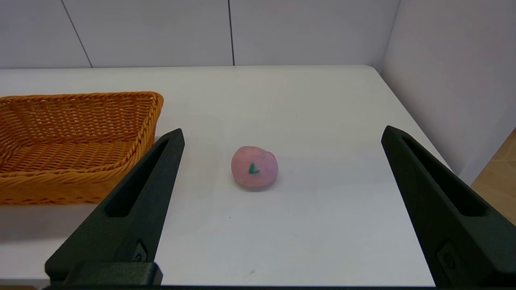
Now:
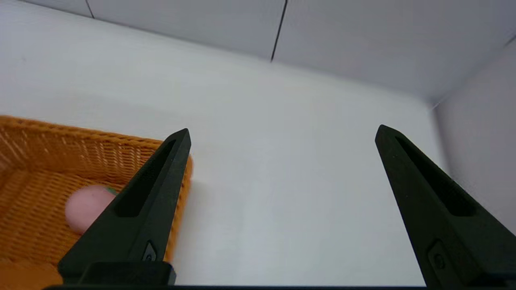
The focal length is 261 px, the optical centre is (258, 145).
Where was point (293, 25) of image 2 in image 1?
[241, 28]
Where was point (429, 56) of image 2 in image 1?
[351, 23]
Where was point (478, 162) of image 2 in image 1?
[417, 80]
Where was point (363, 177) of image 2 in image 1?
[325, 117]
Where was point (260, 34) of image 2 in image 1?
[219, 43]
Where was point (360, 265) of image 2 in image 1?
[332, 170]
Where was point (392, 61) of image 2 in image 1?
[325, 36]
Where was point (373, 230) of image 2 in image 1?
[340, 146]
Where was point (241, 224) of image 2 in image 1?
[214, 159]
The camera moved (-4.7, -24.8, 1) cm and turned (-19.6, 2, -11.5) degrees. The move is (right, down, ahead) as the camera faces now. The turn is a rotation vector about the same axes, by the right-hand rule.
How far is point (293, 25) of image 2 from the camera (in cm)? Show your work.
Match in image 1: (241, 28)
Lens distortion: small
Without the rotation = (241, 28) rotated by (19.6, -2, 11.5) degrees = (267, -107)
Shift in y = -107 − 25 = -132 px
Pixels from centre = -107 − 145 = -252 px
Depth = (focal length × move down − pixels from centre × move ahead) / shift = (261 × (-24.8) − (-252) × 1) / (-132) = (-6472.8 − (-252)) / (-132) = -6220.8 / (-132) = 47.1 cm
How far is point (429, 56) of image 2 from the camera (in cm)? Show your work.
Match in image 1: (351, 23)
Lens distortion: small
Without the rotation = (351, 23) rotated by (19.6, -2, 11.5) degrees = (400, -80)
Shift in y = -80 − 56 = -136 px
Pixels from centre = -80 − 145 = -225 px
Depth = (focal length × move down − pixels from centre × move ahead) / shift = (261 × (-24.8) − (-225) × 1) / (-136) = (-6472.8 − (-225)) / (-136) = -6247.8 / (-136) = 45.9 cm
